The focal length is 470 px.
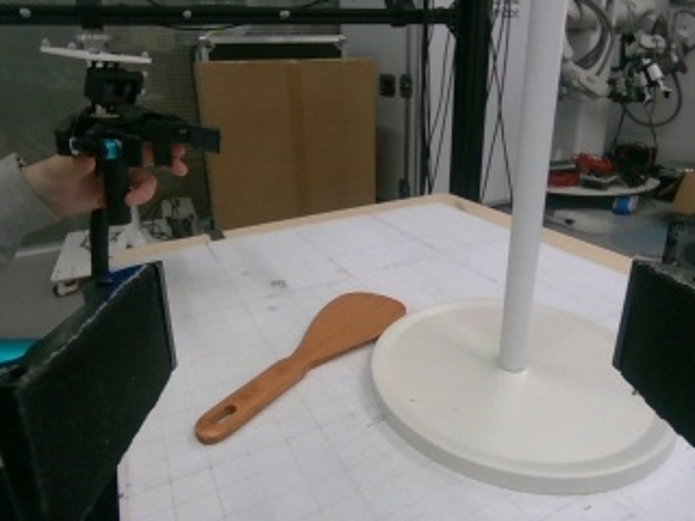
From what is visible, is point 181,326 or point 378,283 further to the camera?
point 378,283

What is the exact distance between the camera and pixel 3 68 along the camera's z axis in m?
2.295

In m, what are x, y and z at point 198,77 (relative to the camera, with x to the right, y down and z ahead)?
(-0.616, -0.760, 1.939)

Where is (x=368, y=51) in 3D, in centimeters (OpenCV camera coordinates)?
(11.0, -112.4, 252.6)

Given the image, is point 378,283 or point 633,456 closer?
point 633,456

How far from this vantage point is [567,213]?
9.366 ft

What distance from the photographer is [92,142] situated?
0.400 metres

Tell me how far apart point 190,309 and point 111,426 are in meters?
0.422

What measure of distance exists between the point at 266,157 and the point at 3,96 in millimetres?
1432

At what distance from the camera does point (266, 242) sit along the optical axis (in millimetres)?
645

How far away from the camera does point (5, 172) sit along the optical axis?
17.08 inches

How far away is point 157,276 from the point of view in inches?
3.62

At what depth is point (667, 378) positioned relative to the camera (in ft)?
0.243

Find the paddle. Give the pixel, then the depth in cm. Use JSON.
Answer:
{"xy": [302, 359], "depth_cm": 36.9}

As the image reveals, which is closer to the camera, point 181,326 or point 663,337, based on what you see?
point 663,337

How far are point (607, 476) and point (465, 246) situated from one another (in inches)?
14.87

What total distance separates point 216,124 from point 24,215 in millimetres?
1677

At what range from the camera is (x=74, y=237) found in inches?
109.98
